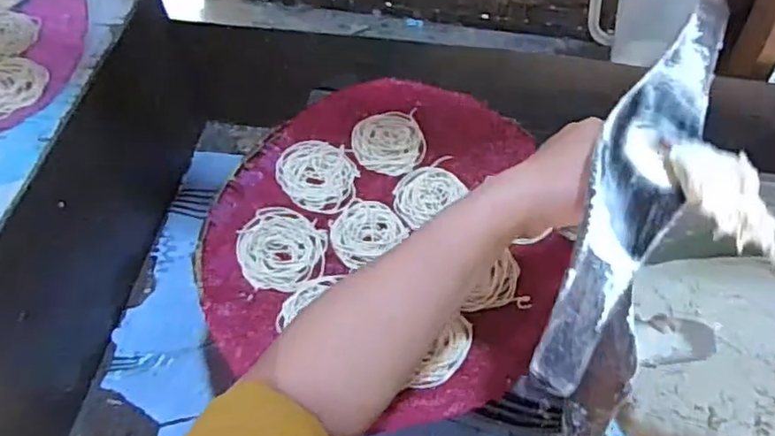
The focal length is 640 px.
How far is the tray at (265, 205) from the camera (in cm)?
57.9
